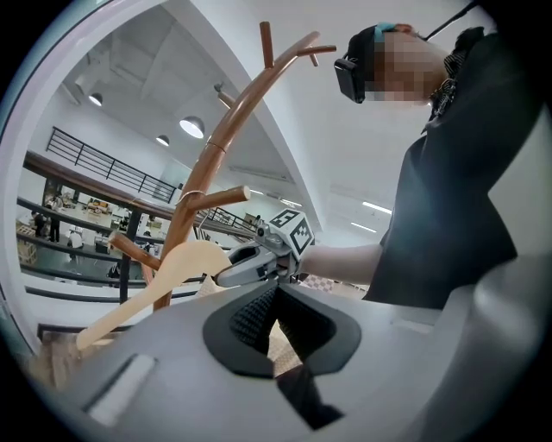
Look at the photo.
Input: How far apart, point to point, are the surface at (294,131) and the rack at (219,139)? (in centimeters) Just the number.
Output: 183.1
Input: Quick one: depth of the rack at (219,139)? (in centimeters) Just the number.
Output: 16.0
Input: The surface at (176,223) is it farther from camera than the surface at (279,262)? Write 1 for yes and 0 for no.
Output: 0
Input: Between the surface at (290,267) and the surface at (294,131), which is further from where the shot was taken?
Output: surface at (294,131)
